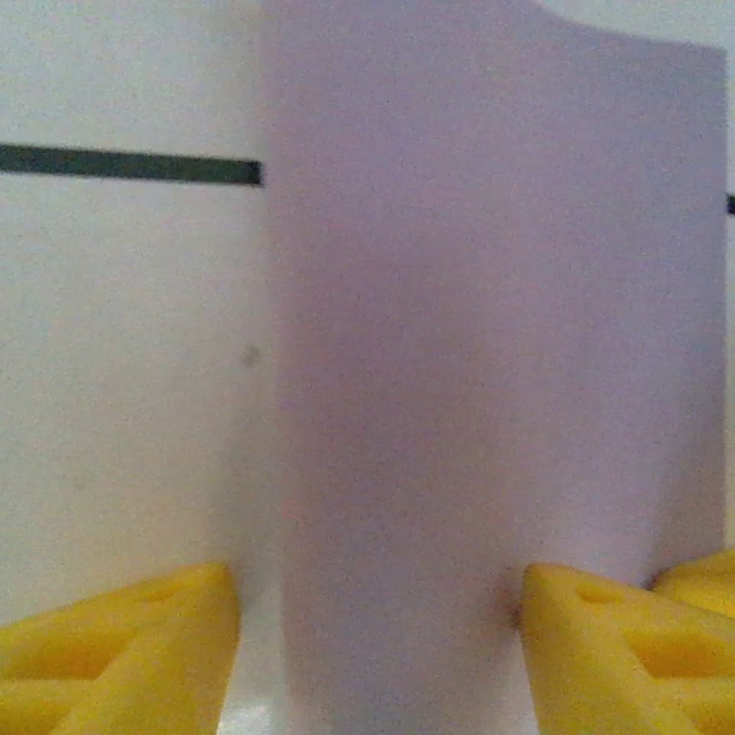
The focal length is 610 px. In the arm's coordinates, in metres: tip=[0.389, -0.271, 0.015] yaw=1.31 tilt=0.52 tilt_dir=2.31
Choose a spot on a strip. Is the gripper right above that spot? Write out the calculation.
Strip: pixel (492, 337)
Spot straight below the gripper: (362, 577)
Error right in the image ≈ 0.022 m
Error up in the image ≈ 0.040 m
Image right, in the arm's axes = (cos(yaw), sin(yaw)) = (cos(1.31), sin(1.31)) = (0.258, 0.966)
Image up, in the arm's axes = (-sin(yaw), cos(yaw)) = (-0.966, 0.258)
Move = error right · image right + error up · image up = 0.022 · (0.258, 0.966) + 0.040 · (-0.966, 0.258) = (-0.033, 0.032) m
Target = tip + move = (0.389, -0.271) + (-0.033, 0.032) = (0.356, -0.239) m
Distance to move = √((-0.033)² + 0.032²) = 0.046 m
Lined up (within 0.02 m)? 0.046 ≥ 0.02, so no
